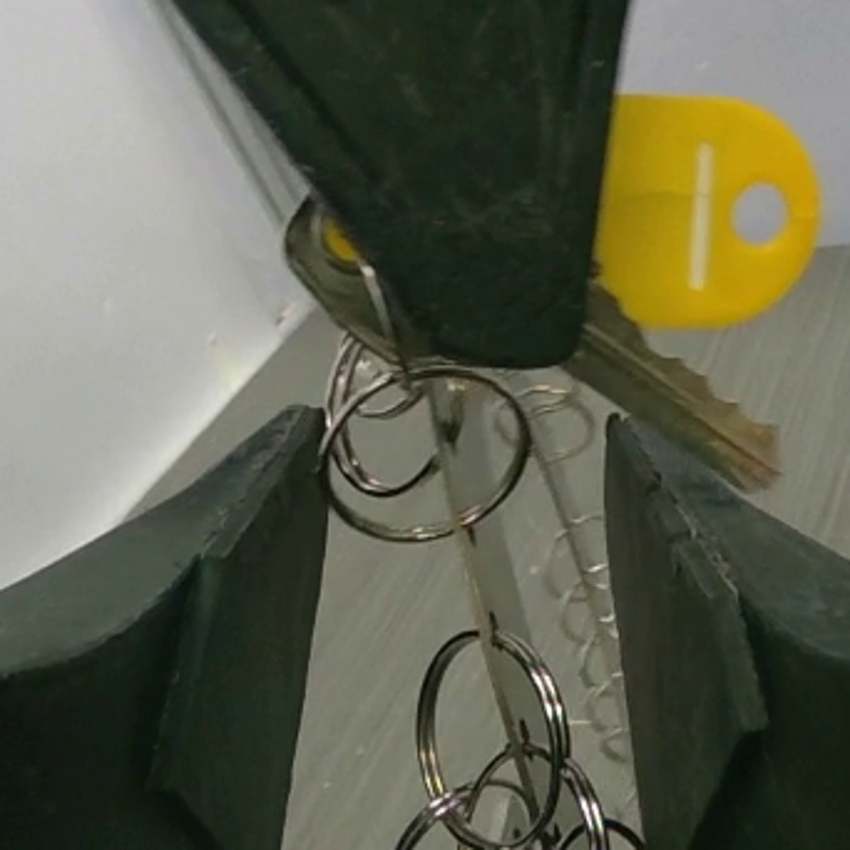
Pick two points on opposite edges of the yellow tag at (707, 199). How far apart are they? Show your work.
Actual size ≈ 2.1 cm
Edge pixels: (703, 326), (712, 97)
Apparent size = sqrt((712 - 703)^2 + (326 - 97)^2) = 229 px
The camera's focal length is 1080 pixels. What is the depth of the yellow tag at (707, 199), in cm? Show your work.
Depth = focal length * actual size / apparent size = 1080 * 2.1 / 229 = 9.9 cm
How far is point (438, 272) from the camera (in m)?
0.088
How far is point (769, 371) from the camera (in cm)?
63.2
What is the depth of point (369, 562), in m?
0.635
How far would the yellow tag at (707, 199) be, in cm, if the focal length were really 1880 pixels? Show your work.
Depth = focal length * actual size / apparent size = 1880 * 2.1 / 229 = 17.2 cm
